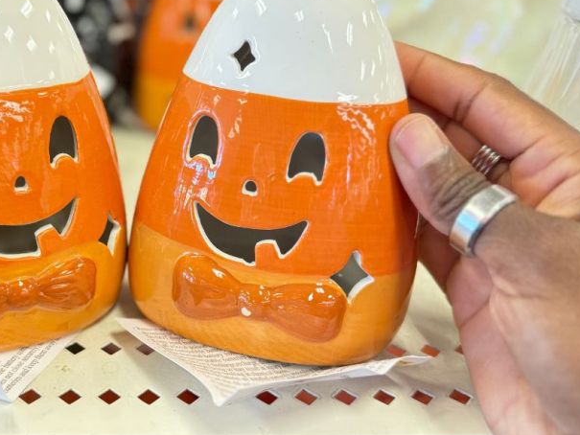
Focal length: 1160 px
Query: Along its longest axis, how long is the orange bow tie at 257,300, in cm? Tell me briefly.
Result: That's around 5.1 centimeters.
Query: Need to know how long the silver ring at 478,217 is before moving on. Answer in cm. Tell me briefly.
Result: I make the silver ring at 478,217 about 2.1 centimeters.
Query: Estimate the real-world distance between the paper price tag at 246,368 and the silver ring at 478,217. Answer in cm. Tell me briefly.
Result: Somewhere around 8.2 centimeters.
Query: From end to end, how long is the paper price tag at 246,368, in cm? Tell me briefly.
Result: Around 9.2 centimeters, longest side.
